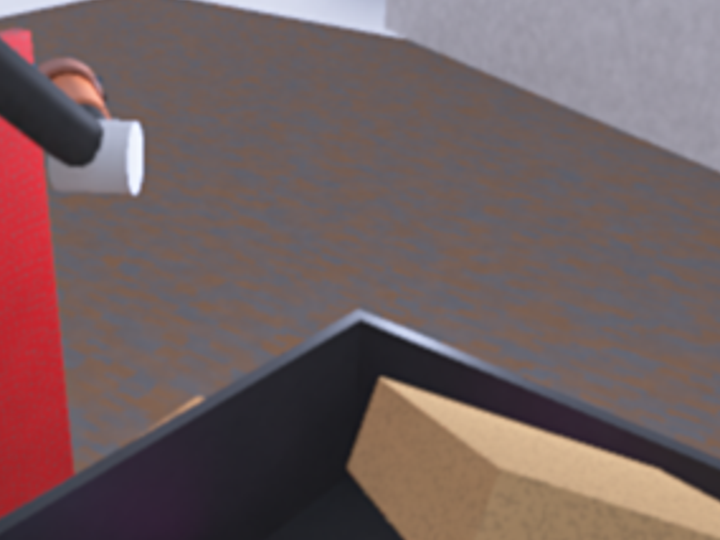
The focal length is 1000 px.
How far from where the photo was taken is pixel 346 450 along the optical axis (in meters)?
0.914

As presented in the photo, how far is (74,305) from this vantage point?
2.734 metres

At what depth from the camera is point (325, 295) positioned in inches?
112.84

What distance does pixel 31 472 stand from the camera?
1183 mm

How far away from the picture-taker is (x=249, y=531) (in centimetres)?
82.5

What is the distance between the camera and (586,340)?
2711 millimetres

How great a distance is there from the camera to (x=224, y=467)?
767mm
